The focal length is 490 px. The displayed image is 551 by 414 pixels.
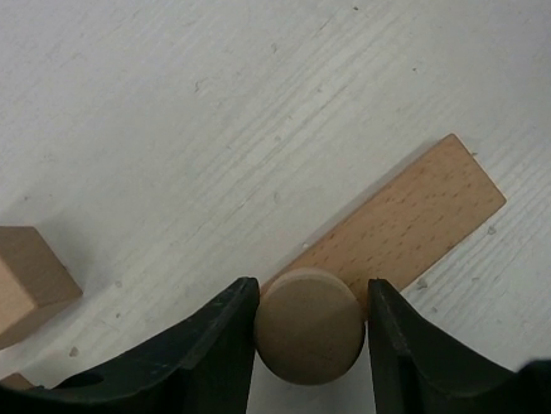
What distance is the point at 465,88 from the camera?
0.175m

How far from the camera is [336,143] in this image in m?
0.177

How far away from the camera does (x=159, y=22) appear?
183mm

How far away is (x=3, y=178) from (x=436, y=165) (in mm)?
150

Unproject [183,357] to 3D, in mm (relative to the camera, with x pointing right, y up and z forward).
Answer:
(-16, -26, 87)

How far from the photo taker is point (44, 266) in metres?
0.168

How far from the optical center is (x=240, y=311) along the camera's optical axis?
122 millimetres

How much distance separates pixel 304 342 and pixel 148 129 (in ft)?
0.316

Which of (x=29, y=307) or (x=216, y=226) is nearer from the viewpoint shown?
(x=29, y=307)

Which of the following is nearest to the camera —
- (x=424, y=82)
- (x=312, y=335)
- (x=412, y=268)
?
(x=312, y=335)

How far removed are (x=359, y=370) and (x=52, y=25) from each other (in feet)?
0.537

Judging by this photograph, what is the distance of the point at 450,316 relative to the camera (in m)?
0.170

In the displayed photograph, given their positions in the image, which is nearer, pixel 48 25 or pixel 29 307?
pixel 29 307

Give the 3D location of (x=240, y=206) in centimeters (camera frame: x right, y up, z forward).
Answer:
(-1.2, 0.0, 17.8)

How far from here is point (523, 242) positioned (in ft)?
0.558

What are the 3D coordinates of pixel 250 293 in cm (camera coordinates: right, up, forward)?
(-0.7, -2.4, 13.7)

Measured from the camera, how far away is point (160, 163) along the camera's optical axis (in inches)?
7.10

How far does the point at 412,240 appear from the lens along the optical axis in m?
0.156

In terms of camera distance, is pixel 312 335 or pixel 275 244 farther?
pixel 275 244

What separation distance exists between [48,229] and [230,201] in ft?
0.210

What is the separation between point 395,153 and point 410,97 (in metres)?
0.021

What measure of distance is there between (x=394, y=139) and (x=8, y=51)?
5.50 inches

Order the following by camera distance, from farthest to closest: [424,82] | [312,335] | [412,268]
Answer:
1. [424,82]
2. [412,268]
3. [312,335]
